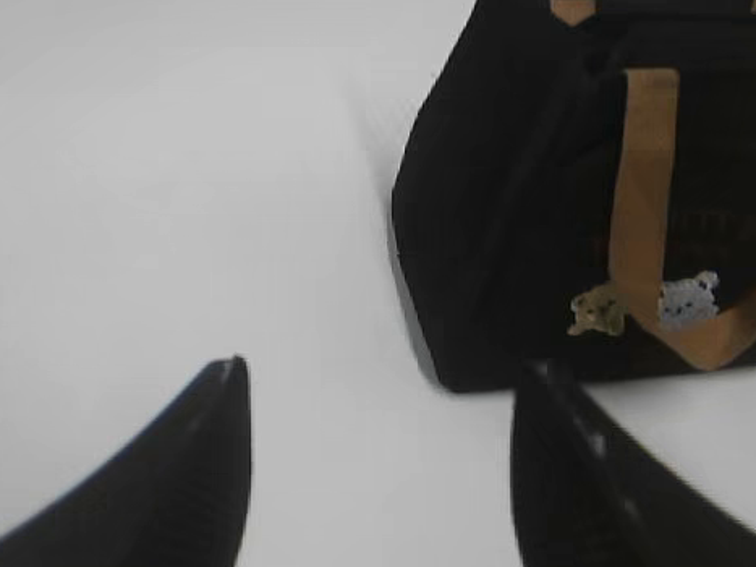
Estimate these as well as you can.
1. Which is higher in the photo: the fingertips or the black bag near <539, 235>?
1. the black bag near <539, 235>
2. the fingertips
1
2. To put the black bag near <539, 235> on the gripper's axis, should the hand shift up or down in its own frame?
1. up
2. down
2
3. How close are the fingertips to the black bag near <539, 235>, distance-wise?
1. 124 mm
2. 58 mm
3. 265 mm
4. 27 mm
3
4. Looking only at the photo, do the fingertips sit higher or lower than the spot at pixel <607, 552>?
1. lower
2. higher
2
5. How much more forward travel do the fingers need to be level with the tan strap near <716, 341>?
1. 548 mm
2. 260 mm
2
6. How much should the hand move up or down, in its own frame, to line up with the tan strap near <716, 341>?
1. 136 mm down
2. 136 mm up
1
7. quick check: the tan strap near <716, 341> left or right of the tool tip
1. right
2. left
1
